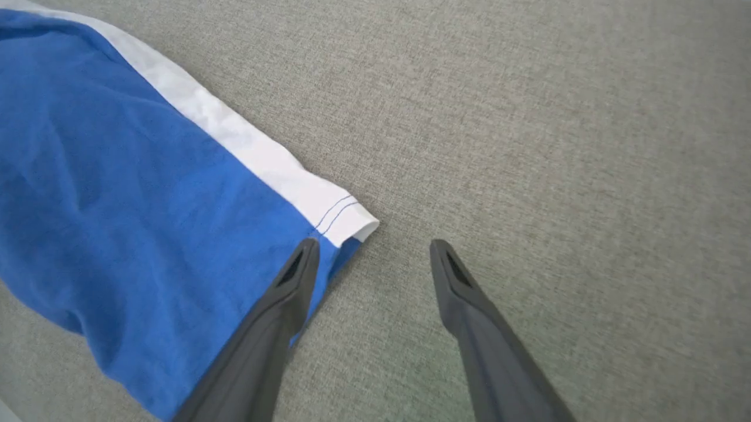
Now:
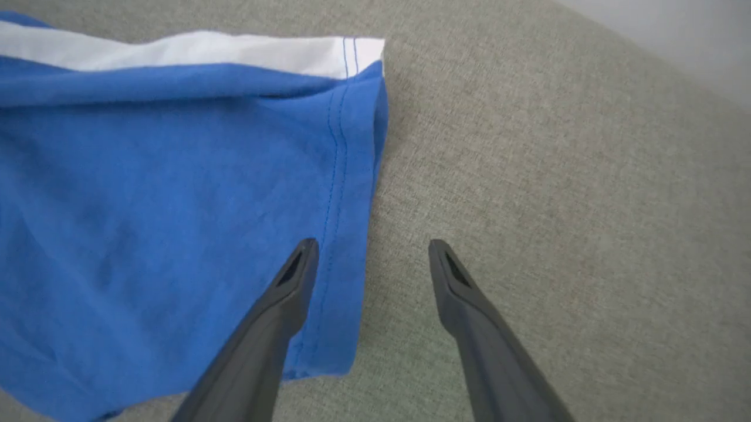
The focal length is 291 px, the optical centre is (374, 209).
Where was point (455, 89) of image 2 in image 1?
[532, 22]
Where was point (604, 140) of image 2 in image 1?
[681, 53]
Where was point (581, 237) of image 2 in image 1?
[676, 132]
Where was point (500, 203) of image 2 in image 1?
[590, 106]
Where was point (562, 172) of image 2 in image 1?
[646, 79]
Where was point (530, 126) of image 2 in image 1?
[607, 45]
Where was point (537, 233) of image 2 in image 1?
[632, 130]
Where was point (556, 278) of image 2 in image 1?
[658, 167]
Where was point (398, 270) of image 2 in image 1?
[503, 163]
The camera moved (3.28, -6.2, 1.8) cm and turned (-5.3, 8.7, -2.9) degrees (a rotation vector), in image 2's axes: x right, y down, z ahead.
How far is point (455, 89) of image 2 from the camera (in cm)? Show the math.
In image 1: (532, 22)
Lens distortion: small
Without the rotation = (532, 22) rotated by (5.3, -8.7, 2.9) degrees = (496, 4)
Disparity in y = 4 − 89 = -85 px
Pixels from centre = 4 − 209 = -205 px
Depth = (focal length × move down − pixels from centre × move ahead) / disparity = (291 × (-6.2) − (-205) × 1.8) / (-85) = (-1804.2 − (-369)) / (-85) = -1435.2 / (-85) = 16.9 cm
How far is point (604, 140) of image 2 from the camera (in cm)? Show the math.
In image 1: (681, 53)
Lens distortion: too large to triangulate
Depth by eye ≈ 16.4 cm
